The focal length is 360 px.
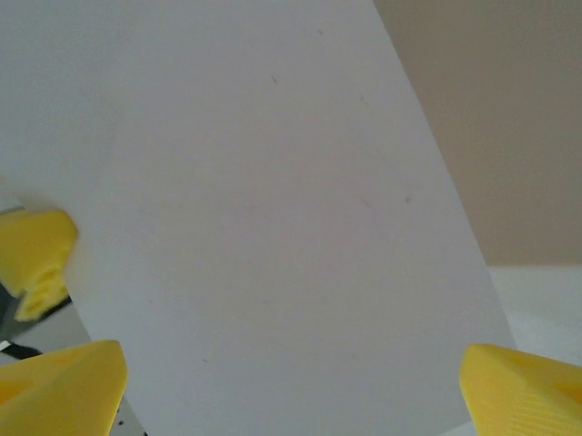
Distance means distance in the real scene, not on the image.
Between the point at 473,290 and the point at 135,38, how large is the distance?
0.575 ft

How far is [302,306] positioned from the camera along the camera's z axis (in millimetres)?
161

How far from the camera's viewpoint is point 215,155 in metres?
0.154

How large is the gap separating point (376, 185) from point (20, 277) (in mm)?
159

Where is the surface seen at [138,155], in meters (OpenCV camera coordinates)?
(-0.068, -0.029, 0.160)

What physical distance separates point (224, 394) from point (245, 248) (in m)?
0.076

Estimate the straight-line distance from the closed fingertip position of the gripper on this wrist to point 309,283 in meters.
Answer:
0.066

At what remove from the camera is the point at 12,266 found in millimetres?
155

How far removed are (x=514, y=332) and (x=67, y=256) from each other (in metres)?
0.278

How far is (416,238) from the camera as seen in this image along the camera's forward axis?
144 millimetres

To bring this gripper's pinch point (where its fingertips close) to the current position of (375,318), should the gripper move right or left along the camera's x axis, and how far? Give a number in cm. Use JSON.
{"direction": "right", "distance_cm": 3.6}

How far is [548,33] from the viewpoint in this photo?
0.799ft

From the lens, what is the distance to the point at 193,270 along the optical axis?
0.167 meters

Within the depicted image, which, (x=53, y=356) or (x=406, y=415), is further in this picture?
(x=406, y=415)

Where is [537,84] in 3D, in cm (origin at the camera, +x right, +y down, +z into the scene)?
(17.1, -9.4, 24.6)

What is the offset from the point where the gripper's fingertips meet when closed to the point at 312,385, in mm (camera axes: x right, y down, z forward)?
(10, 42, 75)

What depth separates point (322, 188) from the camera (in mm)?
148

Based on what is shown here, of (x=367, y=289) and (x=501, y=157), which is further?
(x=501, y=157)

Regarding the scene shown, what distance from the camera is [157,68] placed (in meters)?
0.152

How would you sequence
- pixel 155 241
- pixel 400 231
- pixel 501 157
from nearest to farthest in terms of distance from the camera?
pixel 400 231 < pixel 155 241 < pixel 501 157

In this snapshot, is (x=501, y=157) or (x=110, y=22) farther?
(x=501, y=157)

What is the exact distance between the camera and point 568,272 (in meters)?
0.219

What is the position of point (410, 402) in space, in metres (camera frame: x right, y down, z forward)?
(0.054, 0.082, 0.160)

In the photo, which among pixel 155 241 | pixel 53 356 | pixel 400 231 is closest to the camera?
pixel 53 356

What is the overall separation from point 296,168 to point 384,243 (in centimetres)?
4.8

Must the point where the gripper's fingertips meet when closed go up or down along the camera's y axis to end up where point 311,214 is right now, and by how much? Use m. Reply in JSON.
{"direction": "up", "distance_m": 0.039}

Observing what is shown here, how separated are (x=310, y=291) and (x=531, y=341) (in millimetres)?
174
